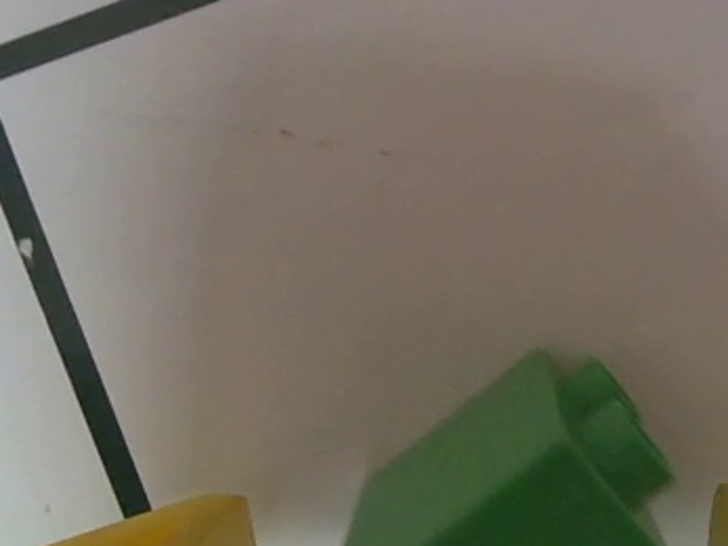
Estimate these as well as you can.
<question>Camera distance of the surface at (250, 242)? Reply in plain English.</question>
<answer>The camera sees the surface at (250, 242) at a depth of 10.3 centimetres.</answer>
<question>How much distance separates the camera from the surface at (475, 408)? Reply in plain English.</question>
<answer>The distance from the camera to the surface at (475, 408) comes out to 9.9 centimetres.</answer>
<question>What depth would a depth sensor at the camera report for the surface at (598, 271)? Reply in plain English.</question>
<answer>The z-distance from the camera to the surface at (598, 271) is 9.7 centimetres.</answer>
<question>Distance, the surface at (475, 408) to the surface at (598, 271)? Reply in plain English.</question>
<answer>The segment joining the surface at (475, 408) and the surface at (598, 271) has a length of 2.2 centimetres.</answer>
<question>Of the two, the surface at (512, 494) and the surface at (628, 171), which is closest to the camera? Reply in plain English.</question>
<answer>For the surface at (512, 494) versus the surface at (628, 171), closer to the camera is the surface at (512, 494).</answer>
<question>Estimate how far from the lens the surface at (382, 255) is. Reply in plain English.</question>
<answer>The estimated depth of the surface at (382, 255) from the camera is 10.1 centimetres.</answer>
